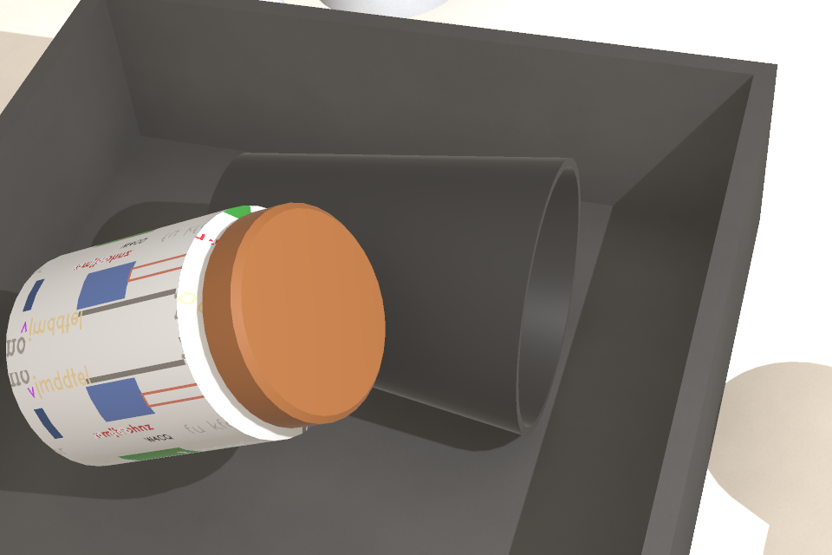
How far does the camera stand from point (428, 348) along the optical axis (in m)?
0.500

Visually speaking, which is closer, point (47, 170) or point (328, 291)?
point (328, 291)

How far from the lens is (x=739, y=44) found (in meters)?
0.688

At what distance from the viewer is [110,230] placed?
63.1 cm

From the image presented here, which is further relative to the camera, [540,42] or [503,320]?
[540,42]

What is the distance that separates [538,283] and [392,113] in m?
0.097

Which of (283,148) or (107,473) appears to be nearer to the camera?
(107,473)

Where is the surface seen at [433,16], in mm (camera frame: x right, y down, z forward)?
(8, -116, 717)

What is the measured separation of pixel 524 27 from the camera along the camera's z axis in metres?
0.706

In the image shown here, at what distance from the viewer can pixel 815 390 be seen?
1.822ft

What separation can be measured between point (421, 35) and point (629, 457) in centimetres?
17.0

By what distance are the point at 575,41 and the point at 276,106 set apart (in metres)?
0.126

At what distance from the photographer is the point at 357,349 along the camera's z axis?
18.39 inches

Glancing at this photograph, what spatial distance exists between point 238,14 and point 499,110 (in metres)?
0.104

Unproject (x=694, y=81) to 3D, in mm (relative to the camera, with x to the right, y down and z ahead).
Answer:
(97, -69, 567)

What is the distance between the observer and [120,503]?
539 millimetres

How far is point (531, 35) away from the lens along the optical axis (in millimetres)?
581
